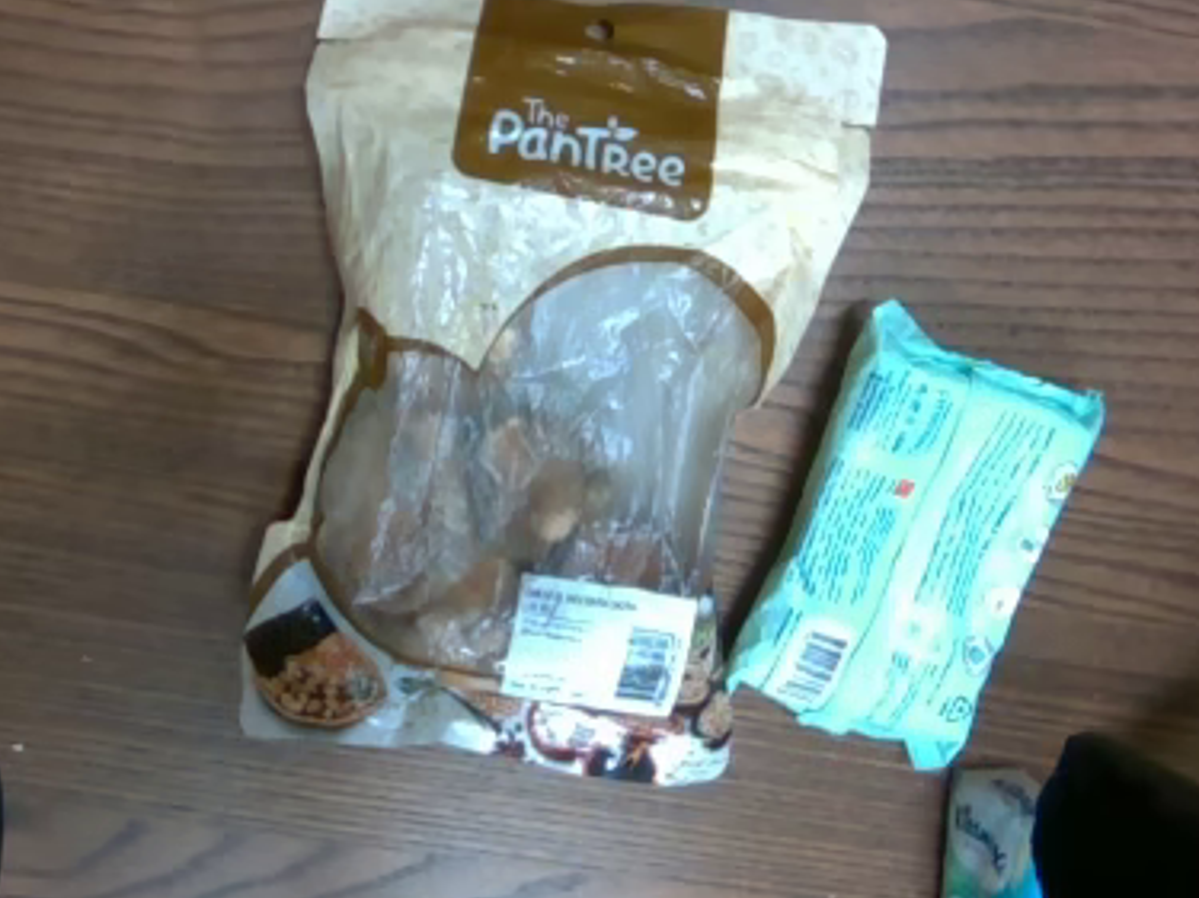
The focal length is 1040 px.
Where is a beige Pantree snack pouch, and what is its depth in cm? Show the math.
Position in the image: (596, 161)
Edge pixels: (508, 751), (603, 6)
Size in the image = √((603 − 508)² + (751 − 6)²) = 751 px
Actual size ≈ 21.6 cm
Distance from the camera = focal length × actual size ÷ size in the image = 1040 × 21.6 ÷ 751 = 29.9 cm
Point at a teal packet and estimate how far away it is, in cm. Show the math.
Position in the image: (960, 439)
Edge pixels: (829, 731), (989, 361)
Size in the image = √((989 − 829)² + (731 − 361)²) = 403 px
Actual size ≈ 11.8 cm
Distance from the camera = focal length × actual size ÷ size in the image = 1040 × 11.8 ÷ 403 = 30.5 cm
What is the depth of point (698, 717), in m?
0.303
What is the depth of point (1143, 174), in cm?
31.4
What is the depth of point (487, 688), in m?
0.296
